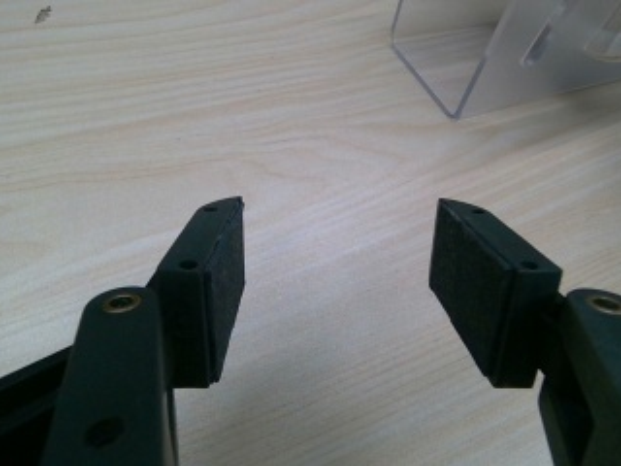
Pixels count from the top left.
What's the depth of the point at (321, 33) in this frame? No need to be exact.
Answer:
23 cm.
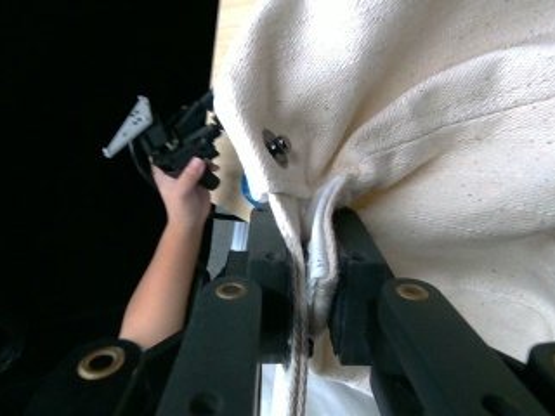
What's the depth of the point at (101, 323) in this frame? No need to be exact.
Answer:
134 cm.
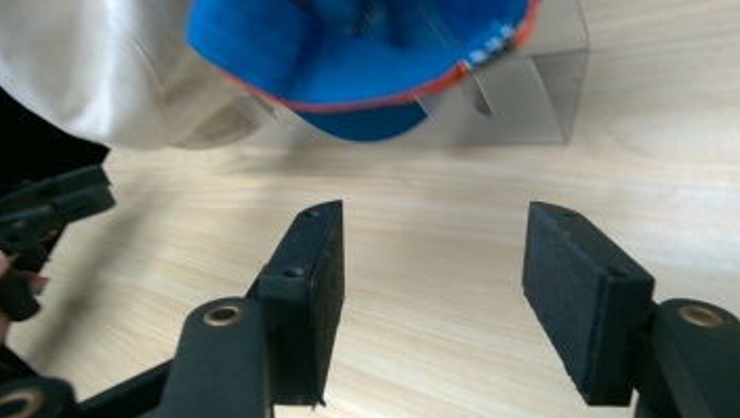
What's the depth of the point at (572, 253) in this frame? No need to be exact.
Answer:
8 cm.
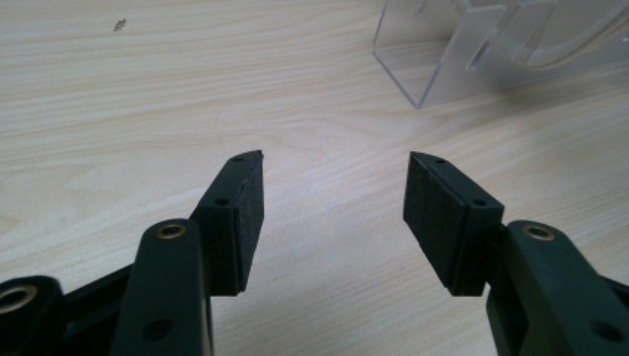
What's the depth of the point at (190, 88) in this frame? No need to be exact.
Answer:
20 cm.
